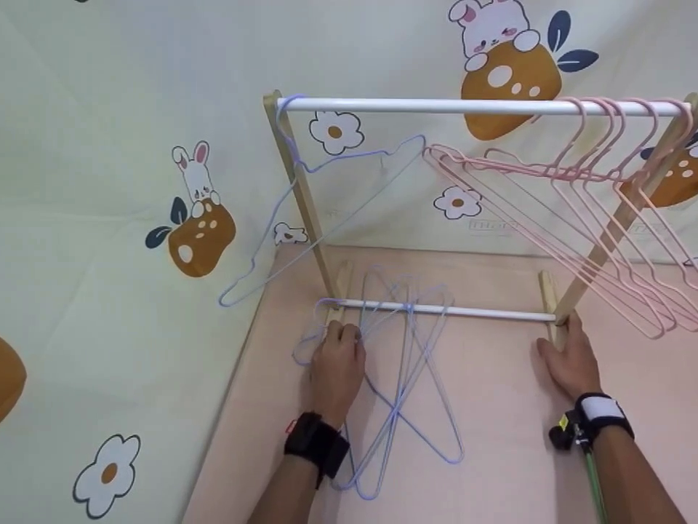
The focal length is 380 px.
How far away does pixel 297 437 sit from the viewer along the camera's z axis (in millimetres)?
516

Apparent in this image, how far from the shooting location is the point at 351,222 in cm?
77.5

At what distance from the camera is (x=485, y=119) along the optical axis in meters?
0.510

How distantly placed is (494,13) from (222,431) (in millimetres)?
727

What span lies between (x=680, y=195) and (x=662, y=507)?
458mm

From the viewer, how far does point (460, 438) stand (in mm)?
603

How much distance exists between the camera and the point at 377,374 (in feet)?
2.240

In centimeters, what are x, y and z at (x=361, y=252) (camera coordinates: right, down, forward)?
(2.8, -2.0, 84.2)

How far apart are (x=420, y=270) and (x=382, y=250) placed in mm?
95

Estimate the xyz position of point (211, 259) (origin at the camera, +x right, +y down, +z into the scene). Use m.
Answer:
(-0.217, -0.004, 0.623)

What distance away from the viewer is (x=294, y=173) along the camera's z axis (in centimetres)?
47.9

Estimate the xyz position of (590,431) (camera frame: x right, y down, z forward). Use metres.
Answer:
(0.335, 0.235, 0.500)

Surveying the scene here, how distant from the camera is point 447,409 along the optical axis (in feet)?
2.067

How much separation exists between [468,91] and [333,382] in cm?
44.5

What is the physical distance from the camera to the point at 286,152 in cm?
46.1

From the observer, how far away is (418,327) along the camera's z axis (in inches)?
28.51

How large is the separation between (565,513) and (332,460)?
344 millimetres

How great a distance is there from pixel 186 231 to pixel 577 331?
0.644m
